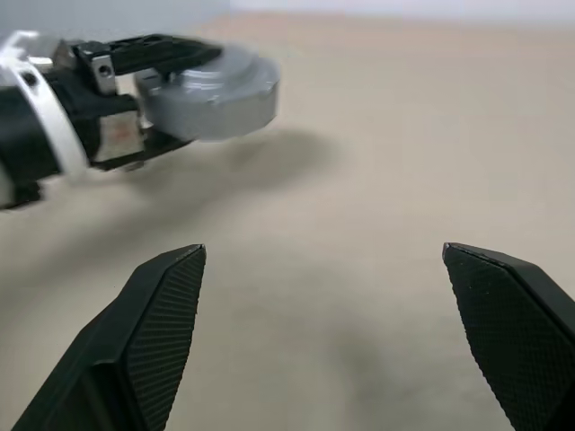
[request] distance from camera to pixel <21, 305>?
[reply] Around 208 millimeters.
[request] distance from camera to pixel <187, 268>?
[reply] Around 88 millimeters.
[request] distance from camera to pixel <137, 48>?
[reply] Around 194 millimeters.
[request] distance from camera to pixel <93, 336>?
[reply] Around 60 millimeters.
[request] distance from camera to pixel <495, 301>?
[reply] Around 78 millimeters.
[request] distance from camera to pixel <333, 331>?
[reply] Around 171 millimeters.
